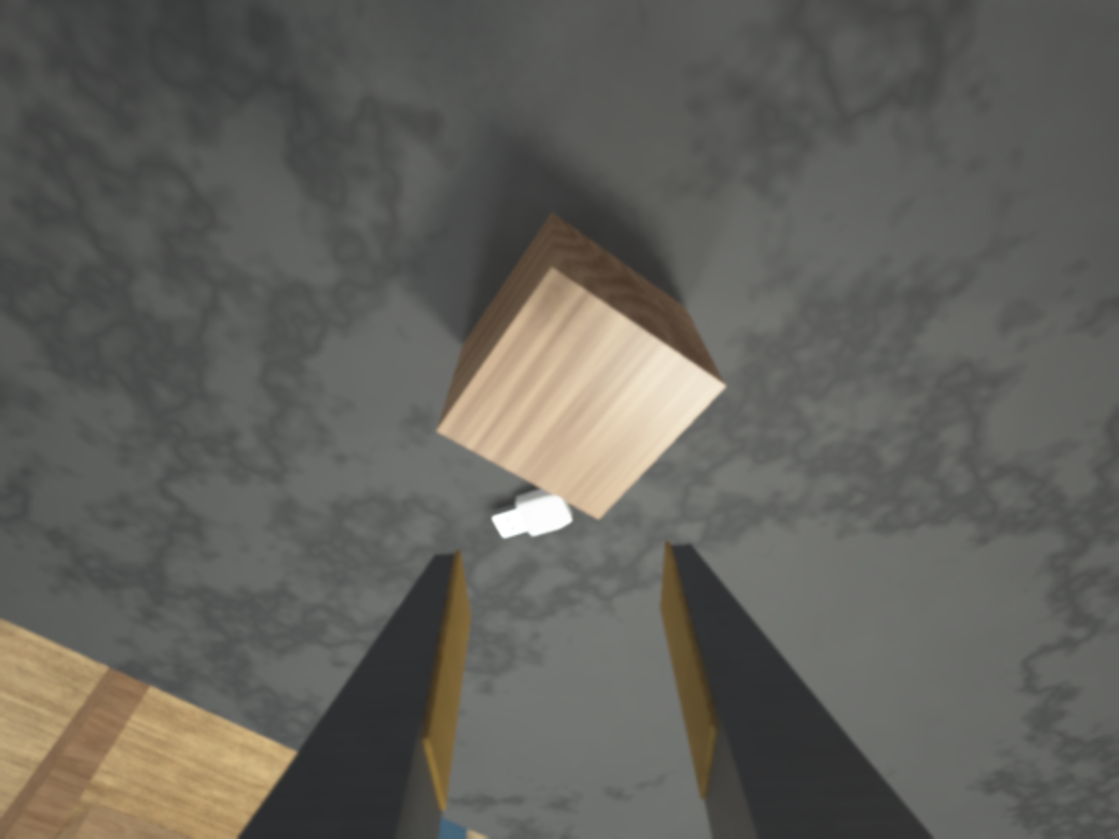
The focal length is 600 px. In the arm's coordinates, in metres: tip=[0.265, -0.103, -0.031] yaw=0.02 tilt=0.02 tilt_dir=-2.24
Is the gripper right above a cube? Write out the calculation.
Cube: at (577, 373)
Where the gripper would land: (560, 410)
Error right in the picture ≈ 0.005 m
Error up in the picture ≈ 0.011 m
Picture right, in the arm's axes = (cos(yaw), sin(yaw)) = (cos(0.02), sin(0.02)) = (1.000, 0.020)
Picture up, in the arm's axes = (-sin(yaw), cos(yaw)) = (-0.020, 1.000)
Move = error right × picture right + error up × picture up = 0.005 × (1.000, 0.020) + 0.011 × (-0.020, 1.000) = (0.005, 0.011) m
Goal = tip + move = (0.265, -0.103) + (0.005, 0.011) = (0.270, -0.092) m
Length of the move = √(0.005² + 0.011²) = 0.012 m
Lined up (within 0.02 m)? 0.012 < 0.02, so yes
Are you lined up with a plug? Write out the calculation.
Plug: at (532, 514)
Where the gripper would land: (560, 410)
Error right in the picture ≈ -0.014 m
Error up in the picture ≈ -0.079 m
Picture right, in the arm's axes = (cos(yaw), sin(yaw)) = (cos(0.02), sin(0.02)) = (1.000, 0.020)
Picture up, in the arm's axes = (-sin(yaw), cos(yaw)) = (-0.020, 1.000)
Move = error right × picture right + error up × picture up = -0.014 × (1.000, 0.020) + (-0.079) × (-0.020, 1.000) = (-0.012, -0.079) m
Goal = tip + move = (0.265, -0.103) + (-0.012, -0.079) = (0.253, -0.182) m
Length of the move = √((-0.012)² + (-0.079)²) = 0.080 m
Lined up (within 0.02 m)? 0.080 ≥ 0.02, so no
